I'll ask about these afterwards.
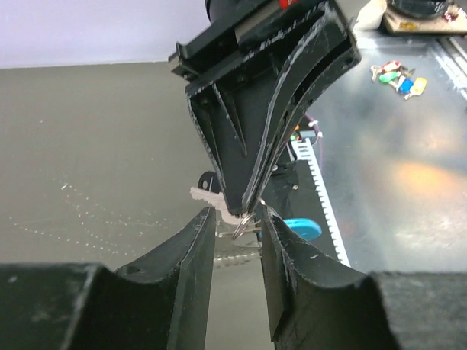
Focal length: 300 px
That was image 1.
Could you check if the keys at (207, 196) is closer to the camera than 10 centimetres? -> No
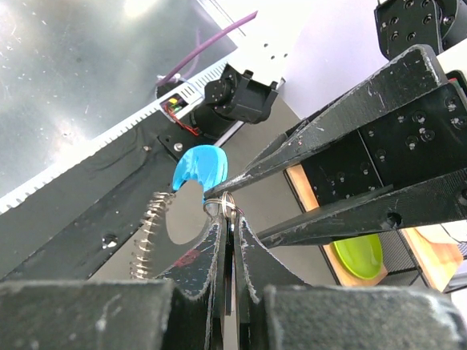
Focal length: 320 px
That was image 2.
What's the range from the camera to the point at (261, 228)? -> 53.8 centimetres
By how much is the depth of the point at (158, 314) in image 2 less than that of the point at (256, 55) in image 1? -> 13.1 centimetres
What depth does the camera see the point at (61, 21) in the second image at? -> 48.5 centimetres
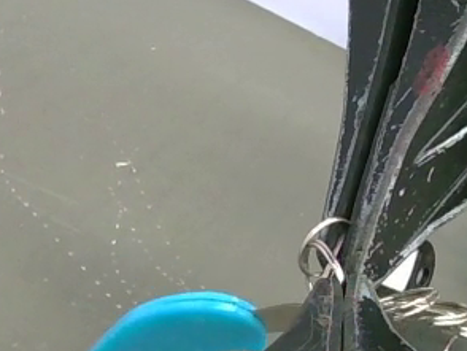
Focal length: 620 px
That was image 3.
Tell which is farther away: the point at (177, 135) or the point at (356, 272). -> The point at (177, 135)
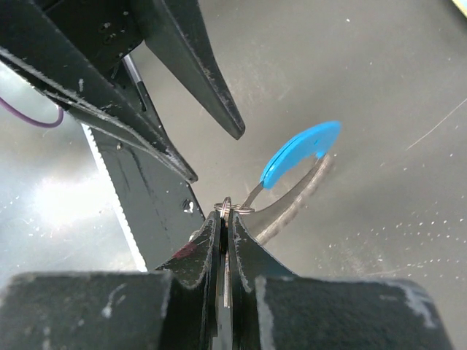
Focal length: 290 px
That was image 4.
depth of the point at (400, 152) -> 32.9 centimetres
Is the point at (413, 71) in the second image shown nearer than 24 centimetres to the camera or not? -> Yes
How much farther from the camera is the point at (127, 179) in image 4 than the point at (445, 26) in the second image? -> 22.6 centimetres
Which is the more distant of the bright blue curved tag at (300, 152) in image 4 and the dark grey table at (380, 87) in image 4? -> The dark grey table
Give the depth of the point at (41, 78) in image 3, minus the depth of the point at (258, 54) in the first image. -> 42.1 centimetres
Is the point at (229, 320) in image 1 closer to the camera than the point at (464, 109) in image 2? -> No
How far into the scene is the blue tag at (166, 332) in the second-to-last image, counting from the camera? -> 16.2 centimetres
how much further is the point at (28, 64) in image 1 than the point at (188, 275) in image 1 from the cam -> 60.4 centimetres
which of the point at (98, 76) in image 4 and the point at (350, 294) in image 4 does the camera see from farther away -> The point at (98, 76) in image 4
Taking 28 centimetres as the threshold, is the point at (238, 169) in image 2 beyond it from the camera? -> Yes
